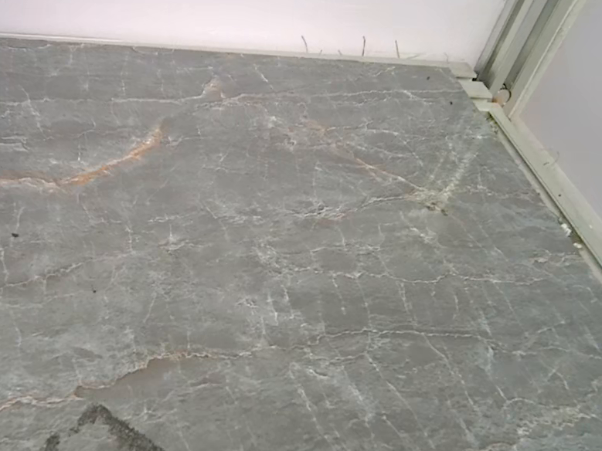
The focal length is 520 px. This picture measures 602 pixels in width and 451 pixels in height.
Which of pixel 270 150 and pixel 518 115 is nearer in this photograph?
pixel 270 150

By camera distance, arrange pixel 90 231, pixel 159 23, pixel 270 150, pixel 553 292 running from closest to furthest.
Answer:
pixel 90 231 < pixel 553 292 < pixel 270 150 < pixel 159 23

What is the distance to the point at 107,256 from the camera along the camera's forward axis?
0.226m

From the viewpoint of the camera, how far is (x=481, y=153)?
36.0 cm

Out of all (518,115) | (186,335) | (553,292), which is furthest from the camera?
(518,115)

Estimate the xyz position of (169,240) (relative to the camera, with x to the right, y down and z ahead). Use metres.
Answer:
(-0.063, 0.007, 0.243)

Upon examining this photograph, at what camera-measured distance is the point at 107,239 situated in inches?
9.23

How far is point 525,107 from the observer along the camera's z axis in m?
0.490

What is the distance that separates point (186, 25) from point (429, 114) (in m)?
0.194

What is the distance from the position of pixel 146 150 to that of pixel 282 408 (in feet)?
0.539

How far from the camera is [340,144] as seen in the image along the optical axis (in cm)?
33.6

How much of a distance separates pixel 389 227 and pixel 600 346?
102 mm

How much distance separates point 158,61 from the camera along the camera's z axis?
0.366 meters

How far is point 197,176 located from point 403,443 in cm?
16.2

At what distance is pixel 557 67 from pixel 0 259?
0.421m

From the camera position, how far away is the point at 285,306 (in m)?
0.232

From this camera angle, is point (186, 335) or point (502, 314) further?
point (502, 314)

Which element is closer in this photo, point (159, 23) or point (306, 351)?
point (306, 351)

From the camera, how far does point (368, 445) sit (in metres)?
0.193

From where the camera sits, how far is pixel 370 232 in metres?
0.282

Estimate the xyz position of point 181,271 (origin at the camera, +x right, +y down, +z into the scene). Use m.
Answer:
(-0.055, 0.020, 0.231)

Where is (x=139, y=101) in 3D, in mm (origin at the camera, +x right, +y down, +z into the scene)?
(-103, -72, 324)

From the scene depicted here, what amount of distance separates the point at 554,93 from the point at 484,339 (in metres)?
0.278
